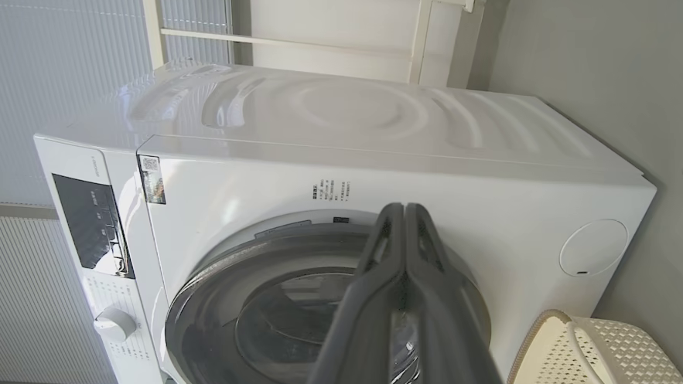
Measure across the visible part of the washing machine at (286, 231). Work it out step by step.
Physical span ≈ 79.6 cm
Edge pixels: (80, 279), (616, 155)
Span in pixels = √((616 − 80)² + (279 − 155)²) = 550 px
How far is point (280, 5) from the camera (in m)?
1.126
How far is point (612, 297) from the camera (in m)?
0.601
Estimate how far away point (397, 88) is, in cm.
73.5
